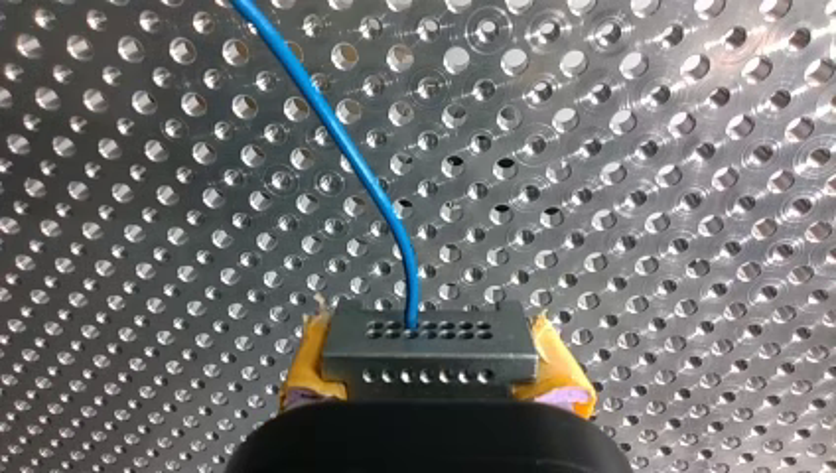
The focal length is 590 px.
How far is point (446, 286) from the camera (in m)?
0.264
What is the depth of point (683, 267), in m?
0.243
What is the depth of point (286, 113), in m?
0.226
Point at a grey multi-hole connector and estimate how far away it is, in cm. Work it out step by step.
Position in the image: (466, 355)
Edge pixels: (324, 350), (535, 352)
Apparent span = √((535 − 324)² + (352 − 350)²) = 211 px
Real span ≈ 4.0 cm
Distance = focal length × real span / apparent span = 590 × 4.0 / 211 = 11.2 cm
